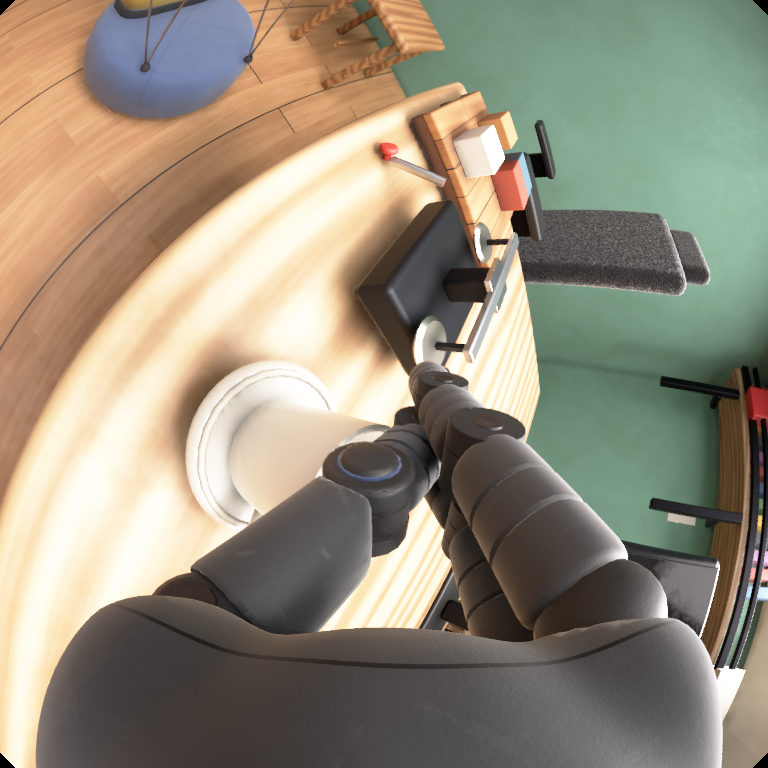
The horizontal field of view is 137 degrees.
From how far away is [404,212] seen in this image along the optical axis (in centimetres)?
34.8

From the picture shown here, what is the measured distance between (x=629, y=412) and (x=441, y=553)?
2369 mm

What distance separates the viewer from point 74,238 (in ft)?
1.60

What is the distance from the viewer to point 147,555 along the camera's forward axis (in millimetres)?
169

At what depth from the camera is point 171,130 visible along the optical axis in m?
0.60

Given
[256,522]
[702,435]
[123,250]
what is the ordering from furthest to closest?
[702,435]
[123,250]
[256,522]

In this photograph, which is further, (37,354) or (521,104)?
(521,104)

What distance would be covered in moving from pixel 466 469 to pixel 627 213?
1325mm

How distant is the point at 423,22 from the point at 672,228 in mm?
1703

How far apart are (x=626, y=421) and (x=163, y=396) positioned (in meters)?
2.80

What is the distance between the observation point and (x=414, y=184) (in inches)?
13.99

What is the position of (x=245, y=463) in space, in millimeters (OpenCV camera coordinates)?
(-81, 47, 173)

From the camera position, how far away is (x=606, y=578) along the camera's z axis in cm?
3.5

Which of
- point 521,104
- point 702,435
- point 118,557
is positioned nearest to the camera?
point 118,557

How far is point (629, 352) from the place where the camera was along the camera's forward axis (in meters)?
2.09

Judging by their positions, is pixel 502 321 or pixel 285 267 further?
pixel 502 321

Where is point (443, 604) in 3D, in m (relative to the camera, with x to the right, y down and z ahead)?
(0.149, 0.552, 0.662)

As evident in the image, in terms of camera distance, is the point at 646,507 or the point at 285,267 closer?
the point at 285,267

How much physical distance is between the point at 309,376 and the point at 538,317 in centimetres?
258.2

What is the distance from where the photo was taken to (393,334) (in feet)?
0.96

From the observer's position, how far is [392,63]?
39.06 inches

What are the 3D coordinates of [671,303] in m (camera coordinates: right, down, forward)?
(1.988, -0.557, 1.537)
